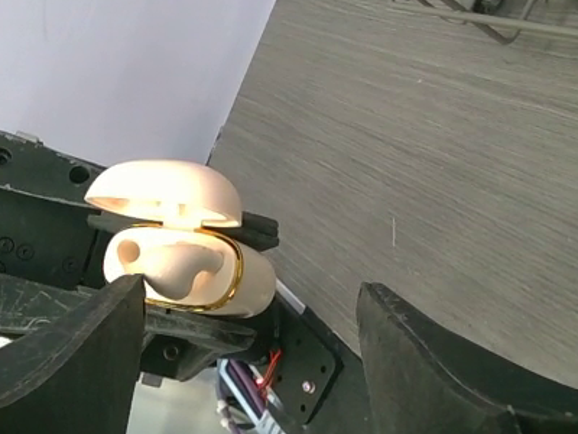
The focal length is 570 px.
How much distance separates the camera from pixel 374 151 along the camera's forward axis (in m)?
0.48

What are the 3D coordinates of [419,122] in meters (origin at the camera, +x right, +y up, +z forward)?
(0.103, 0.075, 0.453)

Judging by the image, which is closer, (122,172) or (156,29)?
(122,172)

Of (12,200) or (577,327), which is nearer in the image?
(12,200)

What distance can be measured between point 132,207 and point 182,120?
58.2cm

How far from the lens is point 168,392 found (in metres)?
0.66

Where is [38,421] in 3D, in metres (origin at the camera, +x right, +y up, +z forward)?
(-0.035, -0.028, 0.076)

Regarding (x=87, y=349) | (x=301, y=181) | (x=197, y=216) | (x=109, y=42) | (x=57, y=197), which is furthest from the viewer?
(x=109, y=42)

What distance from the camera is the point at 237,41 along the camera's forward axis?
72.3 centimetres

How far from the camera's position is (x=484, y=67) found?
0.42m

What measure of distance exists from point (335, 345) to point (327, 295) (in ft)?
0.14

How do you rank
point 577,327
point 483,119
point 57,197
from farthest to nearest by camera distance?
point 483,119 → point 577,327 → point 57,197

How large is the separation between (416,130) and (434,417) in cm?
38.9

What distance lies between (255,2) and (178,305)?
0.63 m

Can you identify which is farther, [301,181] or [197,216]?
[301,181]

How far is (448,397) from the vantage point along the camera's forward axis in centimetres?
7.8

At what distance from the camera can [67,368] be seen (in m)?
0.09

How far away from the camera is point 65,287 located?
0.22 meters

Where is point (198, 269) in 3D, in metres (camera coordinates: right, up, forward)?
(-0.024, -0.014, 0.149)

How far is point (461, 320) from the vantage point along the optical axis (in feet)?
1.27

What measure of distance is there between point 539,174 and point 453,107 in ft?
0.30

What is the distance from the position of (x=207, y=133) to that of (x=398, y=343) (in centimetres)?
67.8

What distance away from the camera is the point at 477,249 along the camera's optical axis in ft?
1.28
